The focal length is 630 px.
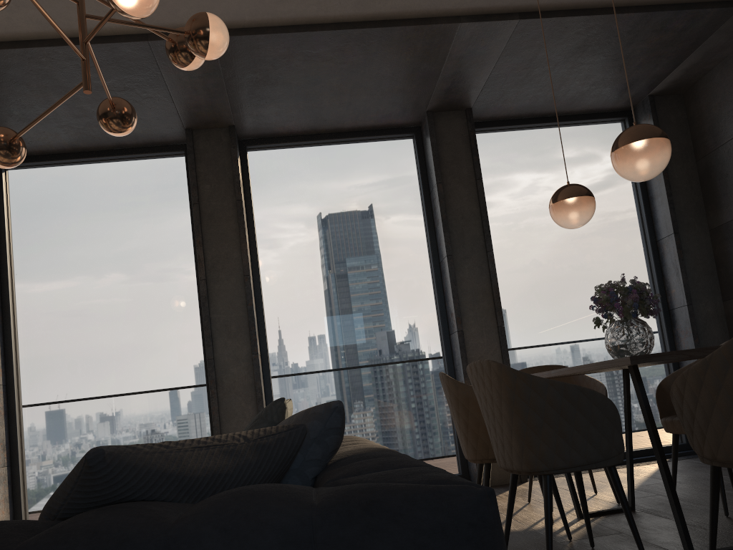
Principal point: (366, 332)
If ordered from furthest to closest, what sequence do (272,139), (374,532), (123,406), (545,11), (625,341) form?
(272,139)
(123,406)
(545,11)
(625,341)
(374,532)

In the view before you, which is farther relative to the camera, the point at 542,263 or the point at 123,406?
the point at 542,263

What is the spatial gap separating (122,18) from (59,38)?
43cm

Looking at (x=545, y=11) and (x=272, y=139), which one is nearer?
(x=545, y=11)

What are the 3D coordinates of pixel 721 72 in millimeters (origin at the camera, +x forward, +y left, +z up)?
(4903, -2751, 2018)

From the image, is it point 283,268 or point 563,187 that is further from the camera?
point 283,268

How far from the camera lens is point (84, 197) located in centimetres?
505

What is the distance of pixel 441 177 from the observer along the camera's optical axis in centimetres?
505

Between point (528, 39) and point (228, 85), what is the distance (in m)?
2.06

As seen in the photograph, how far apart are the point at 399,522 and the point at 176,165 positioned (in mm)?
4835

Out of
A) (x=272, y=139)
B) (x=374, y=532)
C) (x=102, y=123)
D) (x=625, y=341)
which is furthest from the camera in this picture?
(x=272, y=139)

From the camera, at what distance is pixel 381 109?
16.4 ft

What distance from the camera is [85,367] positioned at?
16.0ft

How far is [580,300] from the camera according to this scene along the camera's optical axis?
534 cm

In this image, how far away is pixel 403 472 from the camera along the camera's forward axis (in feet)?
3.64

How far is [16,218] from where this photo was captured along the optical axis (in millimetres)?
4980

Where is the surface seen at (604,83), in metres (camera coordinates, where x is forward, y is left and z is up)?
(5.01, -1.89, 1.98)

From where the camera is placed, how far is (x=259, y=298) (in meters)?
5.04

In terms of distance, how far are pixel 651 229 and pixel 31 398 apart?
5226 mm

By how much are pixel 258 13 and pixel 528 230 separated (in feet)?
9.20

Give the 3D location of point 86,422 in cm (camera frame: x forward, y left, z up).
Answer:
(484, 214, -69)

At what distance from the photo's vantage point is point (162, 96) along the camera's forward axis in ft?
14.4

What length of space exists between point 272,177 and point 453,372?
2185mm
